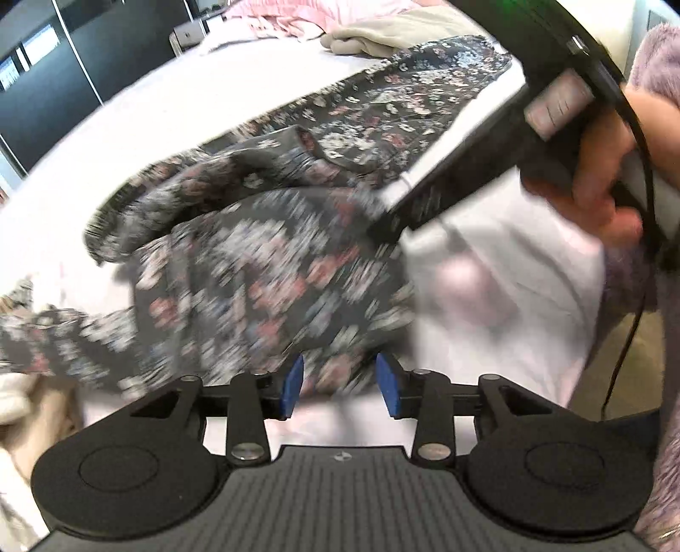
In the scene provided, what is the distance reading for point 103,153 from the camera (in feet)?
1.830

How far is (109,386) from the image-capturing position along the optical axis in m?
0.210

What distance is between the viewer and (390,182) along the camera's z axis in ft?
1.052

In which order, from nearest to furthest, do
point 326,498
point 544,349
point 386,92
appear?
1. point 326,498
2. point 544,349
3. point 386,92

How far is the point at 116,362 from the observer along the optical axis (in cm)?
21.1

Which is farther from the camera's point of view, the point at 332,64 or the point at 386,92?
the point at 332,64

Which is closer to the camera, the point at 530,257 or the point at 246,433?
the point at 246,433

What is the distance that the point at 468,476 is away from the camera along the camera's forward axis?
50 mm

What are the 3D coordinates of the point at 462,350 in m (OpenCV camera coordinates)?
(0.089, 0.046, 0.216)

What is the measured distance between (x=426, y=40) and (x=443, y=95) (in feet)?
0.915

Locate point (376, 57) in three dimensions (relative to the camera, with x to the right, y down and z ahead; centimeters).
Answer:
(8.0, -49.1, 54.9)

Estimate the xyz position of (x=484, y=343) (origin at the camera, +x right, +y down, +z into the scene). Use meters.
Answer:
(0.107, 0.042, 0.215)

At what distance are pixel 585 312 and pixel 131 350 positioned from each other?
0.380 metres

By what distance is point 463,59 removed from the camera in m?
0.514

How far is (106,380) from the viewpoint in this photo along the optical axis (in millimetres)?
209

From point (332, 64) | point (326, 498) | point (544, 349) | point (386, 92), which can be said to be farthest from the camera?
point (332, 64)

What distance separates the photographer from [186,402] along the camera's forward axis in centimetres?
7.8

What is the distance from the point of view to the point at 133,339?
0.710 ft

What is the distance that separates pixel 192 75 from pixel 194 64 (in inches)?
8.03

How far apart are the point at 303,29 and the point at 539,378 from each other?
3.406 ft

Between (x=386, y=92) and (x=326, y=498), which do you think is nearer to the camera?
(x=326, y=498)

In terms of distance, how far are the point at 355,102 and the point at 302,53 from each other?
0.404 metres

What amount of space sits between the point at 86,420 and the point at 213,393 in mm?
263
